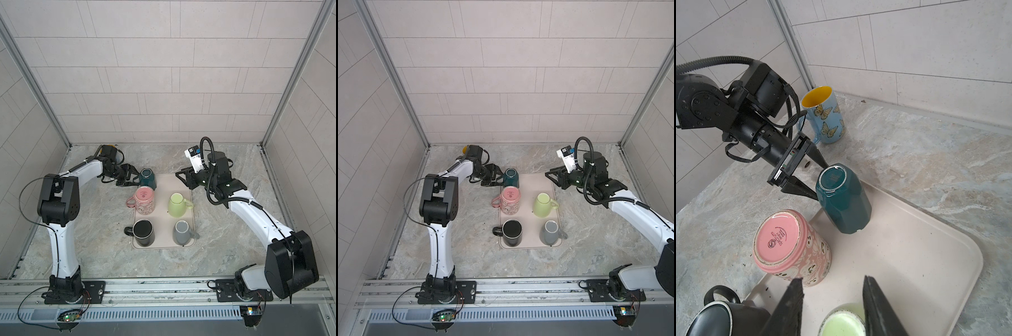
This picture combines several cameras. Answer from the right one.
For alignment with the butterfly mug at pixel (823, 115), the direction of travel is left.
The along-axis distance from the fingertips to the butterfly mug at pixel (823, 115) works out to 416 millimeters.
